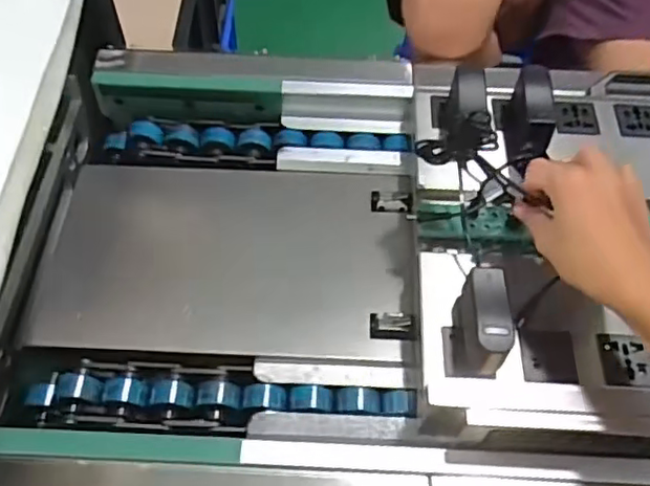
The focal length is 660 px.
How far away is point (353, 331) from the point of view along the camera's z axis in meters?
0.562

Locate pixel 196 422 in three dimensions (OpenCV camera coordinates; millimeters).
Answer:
(-102, 143, 521)

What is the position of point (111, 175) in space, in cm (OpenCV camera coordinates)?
(-20.7, -6.6, 63.9)

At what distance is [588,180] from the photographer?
45.7cm

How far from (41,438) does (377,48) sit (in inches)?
32.92

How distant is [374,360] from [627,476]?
0.667ft

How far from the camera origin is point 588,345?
50.3cm

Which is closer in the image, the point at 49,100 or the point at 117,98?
the point at 49,100

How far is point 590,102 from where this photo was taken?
0.637 meters

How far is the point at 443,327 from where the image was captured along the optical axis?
0.501 meters

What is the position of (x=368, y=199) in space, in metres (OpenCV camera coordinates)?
(0.042, -0.042, 0.628)

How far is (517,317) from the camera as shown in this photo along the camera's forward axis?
1.695 ft

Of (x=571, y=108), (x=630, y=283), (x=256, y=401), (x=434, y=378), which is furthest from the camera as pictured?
(x=571, y=108)

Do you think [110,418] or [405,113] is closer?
[110,418]

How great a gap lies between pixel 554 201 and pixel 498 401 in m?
0.149

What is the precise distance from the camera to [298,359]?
1.792 feet

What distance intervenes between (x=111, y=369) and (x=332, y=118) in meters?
0.323

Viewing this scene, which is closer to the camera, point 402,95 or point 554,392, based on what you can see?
point 554,392

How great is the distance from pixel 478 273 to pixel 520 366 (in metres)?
0.084

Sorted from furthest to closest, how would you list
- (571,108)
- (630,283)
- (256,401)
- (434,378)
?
(571,108)
(256,401)
(434,378)
(630,283)

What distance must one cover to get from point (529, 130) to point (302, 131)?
224 mm

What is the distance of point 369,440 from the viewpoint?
0.509 metres

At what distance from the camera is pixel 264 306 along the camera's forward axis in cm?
57.0
